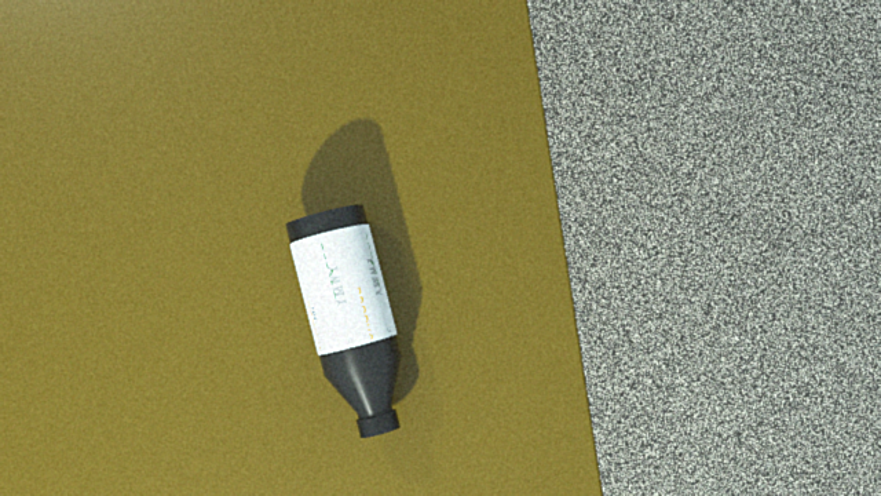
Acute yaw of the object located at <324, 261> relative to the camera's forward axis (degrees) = 15
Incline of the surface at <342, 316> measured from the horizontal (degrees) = 7
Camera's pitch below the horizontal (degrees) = 88
